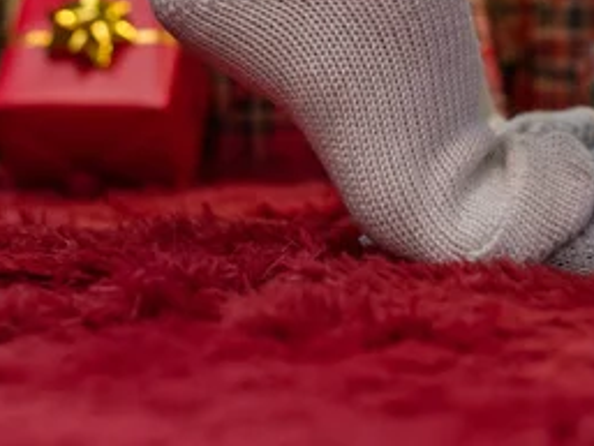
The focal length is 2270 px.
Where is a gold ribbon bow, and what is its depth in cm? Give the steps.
Position in the image: (93, 31)
Endpoints: (26, 35), (169, 35)
Size in the image = 169 − 26 = 143 px
Real size ≈ 10.1 cm
Distance = focal length × real size / size in the image = 2270 × 10.1 / 143 = 160.3 cm
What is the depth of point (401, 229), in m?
1.040
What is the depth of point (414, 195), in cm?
104.3
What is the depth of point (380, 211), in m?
1.043
